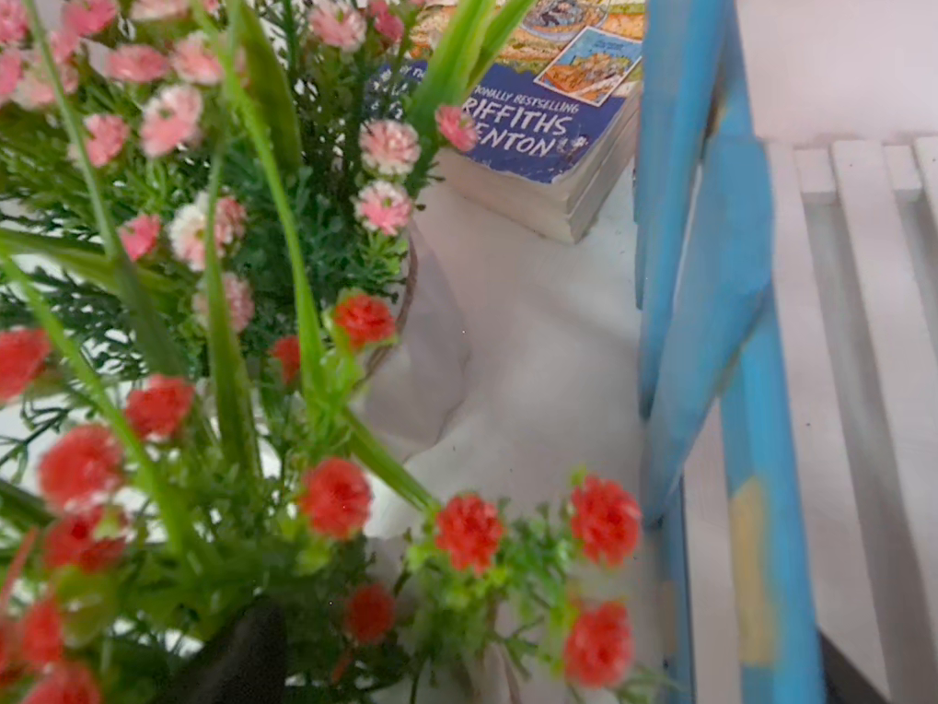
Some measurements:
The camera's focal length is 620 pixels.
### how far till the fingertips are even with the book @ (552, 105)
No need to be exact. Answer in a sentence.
The forward offset of the book @ (552, 105) from the gripper's fingertips along the approach axis is 20 cm.

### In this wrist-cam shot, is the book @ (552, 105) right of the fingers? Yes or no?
Yes

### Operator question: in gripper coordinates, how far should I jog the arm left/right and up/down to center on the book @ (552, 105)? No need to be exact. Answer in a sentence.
To center the book @ (552, 105) on the tool axis, the gripper moves 1 cm right and 3 cm up.

